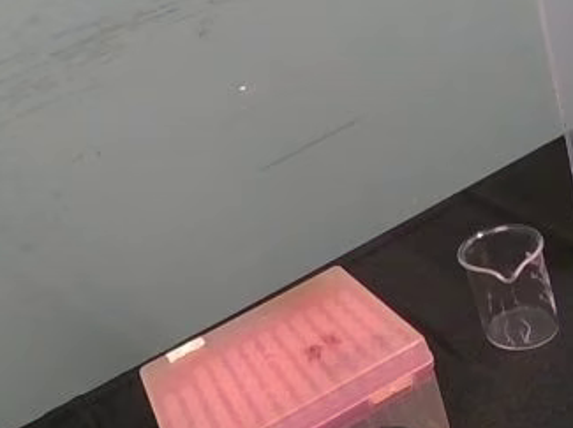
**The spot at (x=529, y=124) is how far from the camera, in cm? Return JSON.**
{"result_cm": 81.4}

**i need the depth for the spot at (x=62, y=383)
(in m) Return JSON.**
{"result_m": 0.695}

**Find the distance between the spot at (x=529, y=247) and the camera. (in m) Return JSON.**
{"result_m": 0.331}

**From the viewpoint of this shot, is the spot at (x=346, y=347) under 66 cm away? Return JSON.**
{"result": true}

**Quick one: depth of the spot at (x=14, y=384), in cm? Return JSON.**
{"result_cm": 67.7}

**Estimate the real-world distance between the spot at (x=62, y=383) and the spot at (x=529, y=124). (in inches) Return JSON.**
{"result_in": 22.9}

